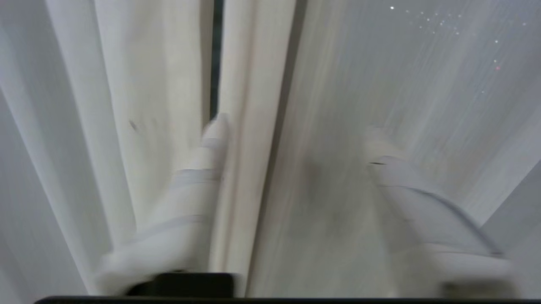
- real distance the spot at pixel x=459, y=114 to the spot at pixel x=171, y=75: 19 in.
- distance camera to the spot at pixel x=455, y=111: 18 in.
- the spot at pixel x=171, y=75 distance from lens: 17 in.
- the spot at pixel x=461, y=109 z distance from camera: 18 in.
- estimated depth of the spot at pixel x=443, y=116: 19 in.
